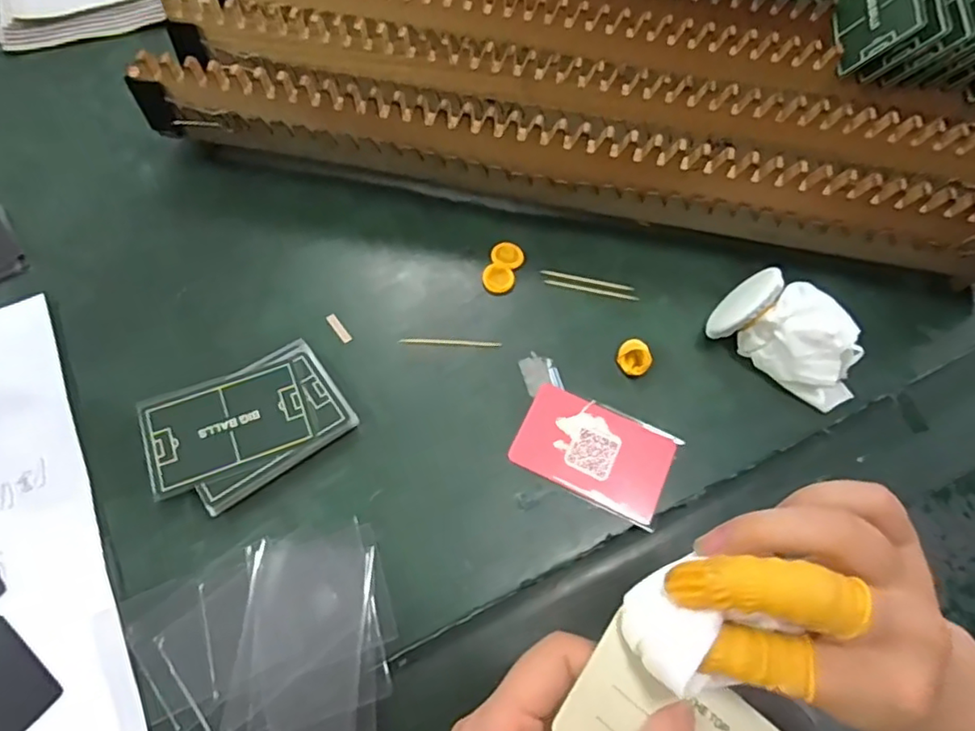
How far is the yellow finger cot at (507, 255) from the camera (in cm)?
40.1
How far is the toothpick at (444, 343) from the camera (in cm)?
37.0
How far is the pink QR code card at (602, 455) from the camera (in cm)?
34.7
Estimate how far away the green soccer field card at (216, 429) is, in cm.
33.0
